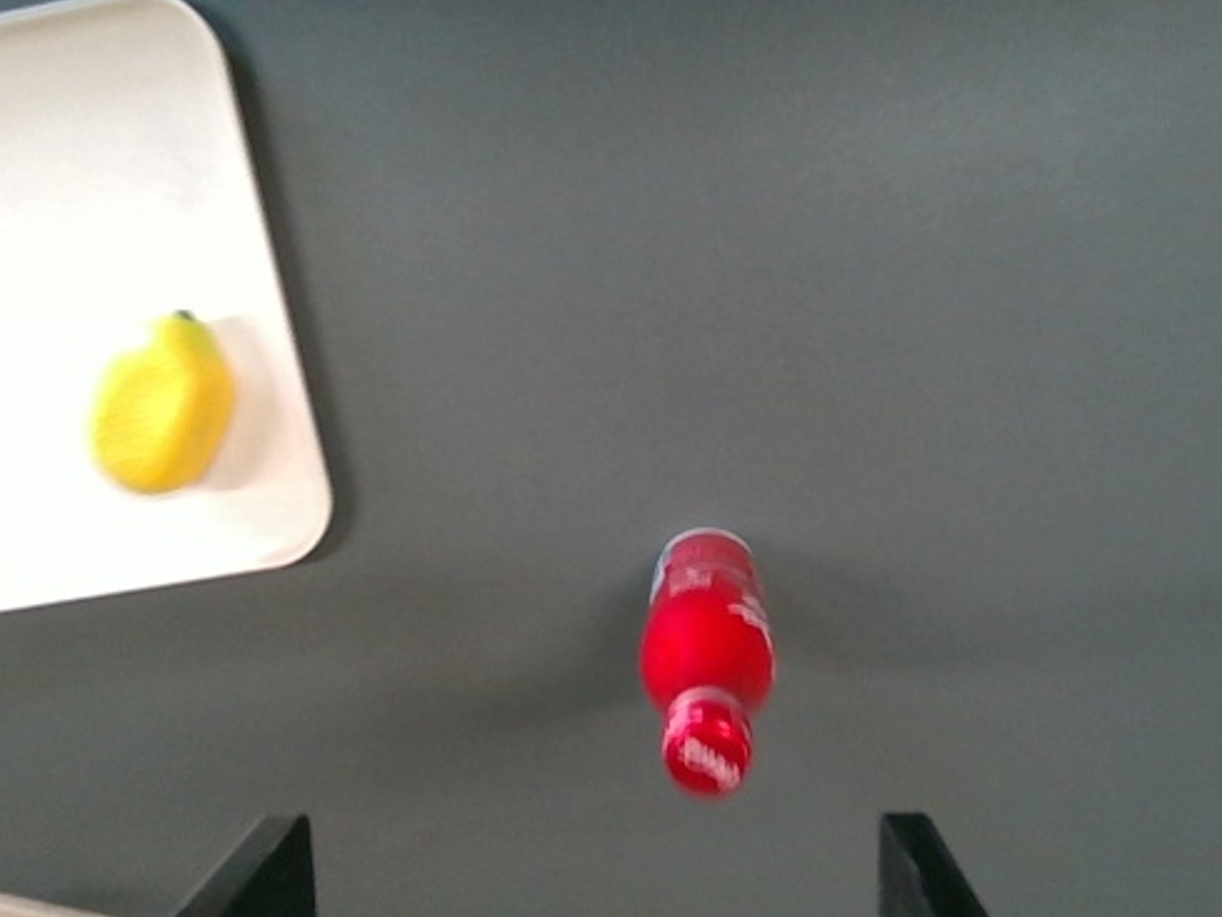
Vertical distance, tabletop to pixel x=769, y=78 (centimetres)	0
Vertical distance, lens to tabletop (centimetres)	45
